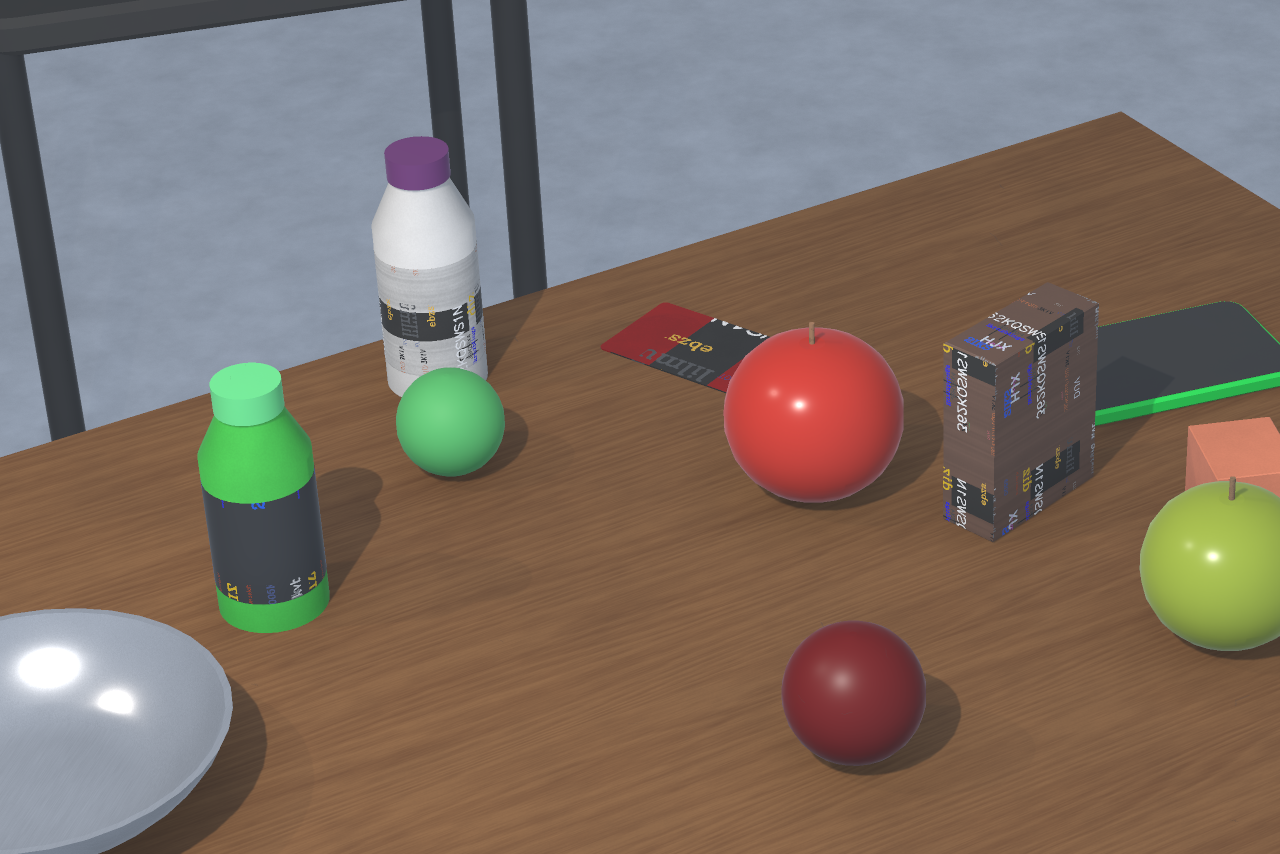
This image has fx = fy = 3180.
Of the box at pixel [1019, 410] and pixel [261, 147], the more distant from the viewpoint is pixel [261, 147].
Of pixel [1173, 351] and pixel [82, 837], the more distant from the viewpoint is pixel [1173, 351].
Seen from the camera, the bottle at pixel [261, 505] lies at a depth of 134cm.
